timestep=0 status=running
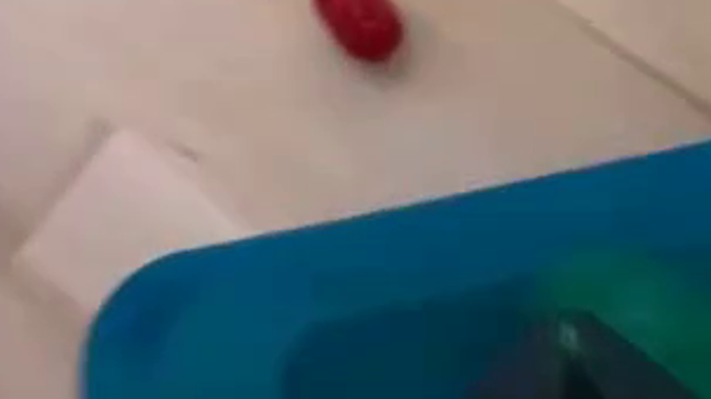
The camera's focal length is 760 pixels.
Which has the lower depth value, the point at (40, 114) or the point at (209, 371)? the point at (209, 371)
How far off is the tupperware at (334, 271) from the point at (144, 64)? about 8.0 cm
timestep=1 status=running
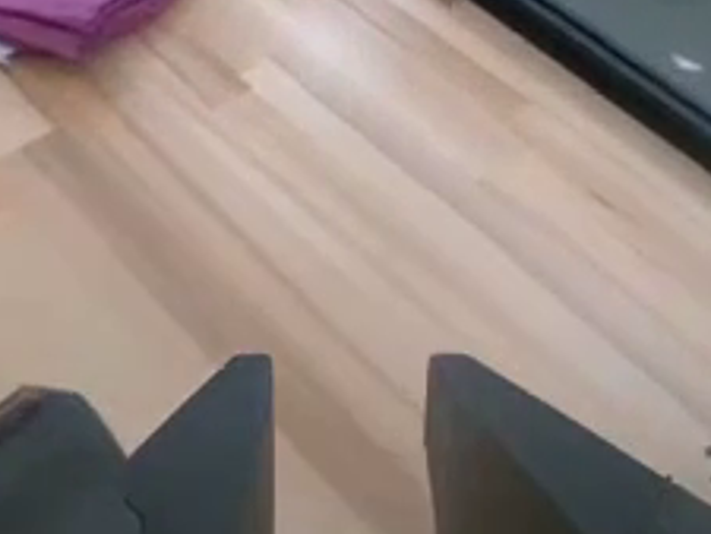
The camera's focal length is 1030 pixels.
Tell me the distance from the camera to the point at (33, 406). about 18.7 cm
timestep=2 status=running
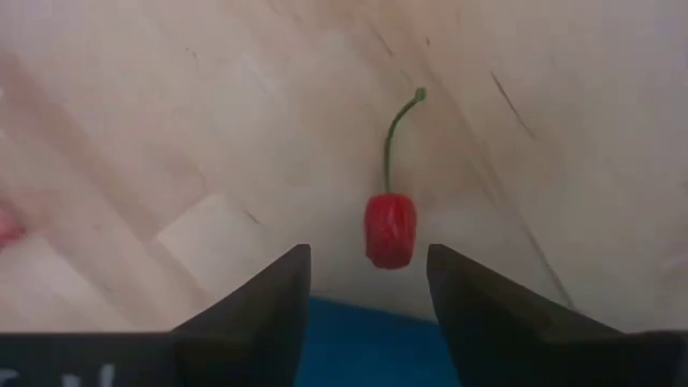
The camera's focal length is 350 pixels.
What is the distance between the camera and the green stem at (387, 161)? about 12.1 cm
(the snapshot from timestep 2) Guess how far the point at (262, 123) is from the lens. about 12.3 cm
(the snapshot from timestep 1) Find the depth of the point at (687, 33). about 207.9 cm
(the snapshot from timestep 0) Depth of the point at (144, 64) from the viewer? about 21.3 cm
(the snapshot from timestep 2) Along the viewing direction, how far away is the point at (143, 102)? about 12.8 cm
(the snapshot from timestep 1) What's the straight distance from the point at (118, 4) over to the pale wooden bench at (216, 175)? about 10.4 cm
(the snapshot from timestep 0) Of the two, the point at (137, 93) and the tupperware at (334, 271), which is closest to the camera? the tupperware at (334, 271)
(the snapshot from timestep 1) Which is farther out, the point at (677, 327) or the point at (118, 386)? the point at (677, 327)
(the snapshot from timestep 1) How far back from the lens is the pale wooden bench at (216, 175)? about 47.2 cm
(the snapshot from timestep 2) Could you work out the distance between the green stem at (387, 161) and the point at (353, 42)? about 4.0 cm
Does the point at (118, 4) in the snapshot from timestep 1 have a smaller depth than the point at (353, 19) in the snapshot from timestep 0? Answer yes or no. no
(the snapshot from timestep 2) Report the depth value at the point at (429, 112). about 11.3 cm
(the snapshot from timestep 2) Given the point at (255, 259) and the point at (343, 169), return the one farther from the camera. the point at (255, 259)
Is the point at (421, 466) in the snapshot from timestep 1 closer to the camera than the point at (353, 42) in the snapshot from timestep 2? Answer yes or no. no
